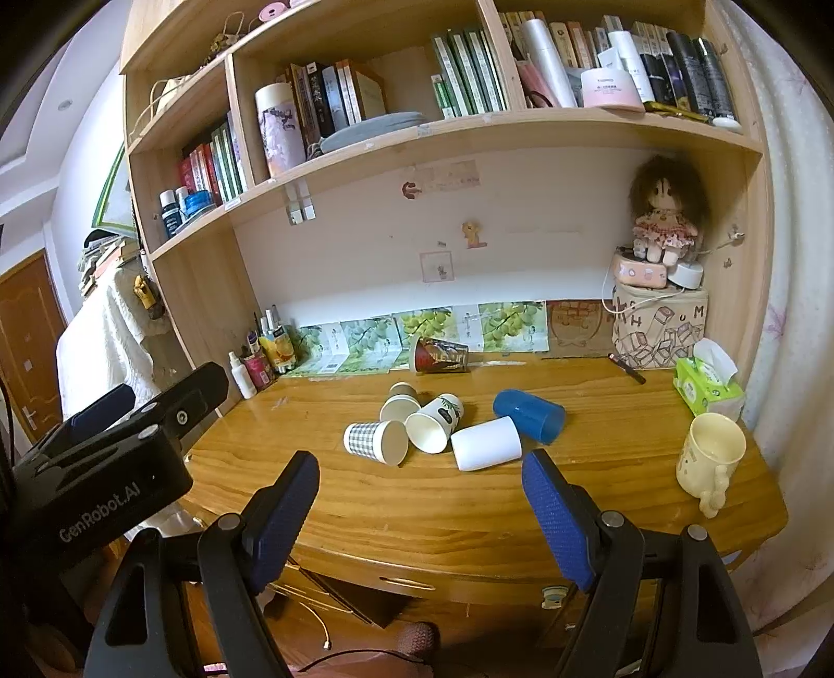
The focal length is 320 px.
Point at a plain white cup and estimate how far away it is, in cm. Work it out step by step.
Location: (486, 444)
Edge pixels: (454, 454), (519, 435)
Apparent size = √((519 - 454)² + (454 - 435)²) = 68 px
True size ≈ 9.1 cm
Depth = focal length · true size / apparent size = 320 · 9.1 / 68 = 42.8 cm
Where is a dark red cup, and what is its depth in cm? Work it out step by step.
Location: (439, 355)
Edge pixels: (410, 353), (468, 359)
Apparent size = √((468 - 410)² + (359 - 353)²) = 58 px
True size ≈ 11.7 cm
Depth = focal length · true size / apparent size = 320 · 11.7 / 58 = 64.6 cm
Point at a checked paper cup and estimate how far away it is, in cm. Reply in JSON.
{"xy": [377, 441], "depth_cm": 44.9}
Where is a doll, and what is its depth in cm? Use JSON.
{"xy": [664, 224], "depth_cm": 41.5}
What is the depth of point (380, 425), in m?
0.466
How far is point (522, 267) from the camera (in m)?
0.637
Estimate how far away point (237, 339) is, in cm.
77.1
